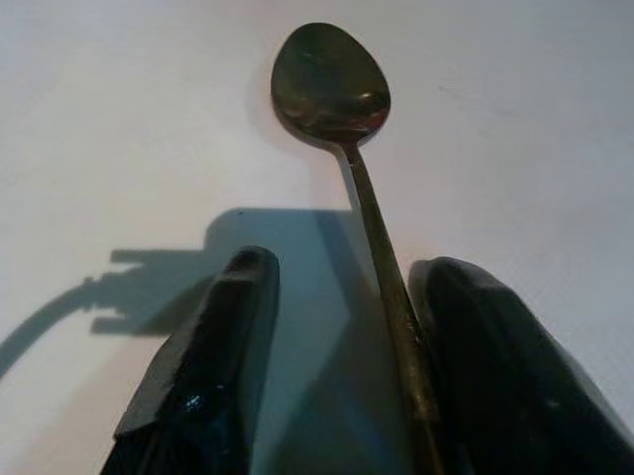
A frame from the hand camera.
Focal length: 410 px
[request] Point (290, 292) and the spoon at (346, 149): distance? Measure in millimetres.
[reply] 52 millimetres.
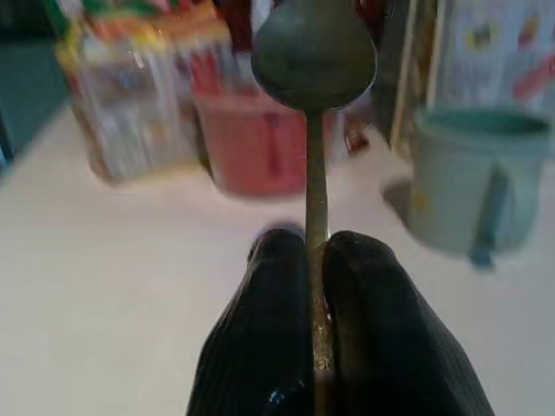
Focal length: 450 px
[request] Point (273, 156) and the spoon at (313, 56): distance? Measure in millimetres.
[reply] 212 millimetres.
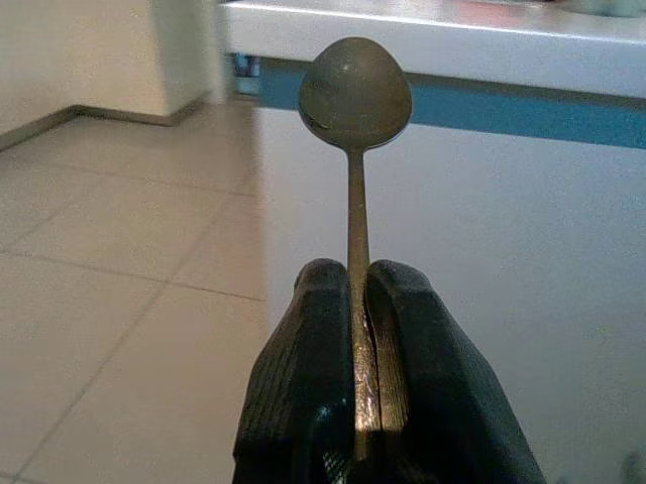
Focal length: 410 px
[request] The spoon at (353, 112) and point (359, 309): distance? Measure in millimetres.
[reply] 81 millimetres.
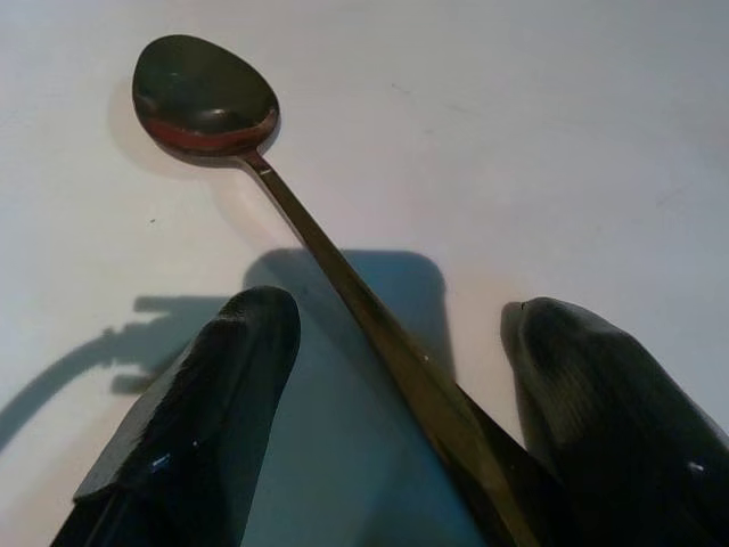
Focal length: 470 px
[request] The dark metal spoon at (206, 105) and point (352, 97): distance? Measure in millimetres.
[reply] 51 millimetres.
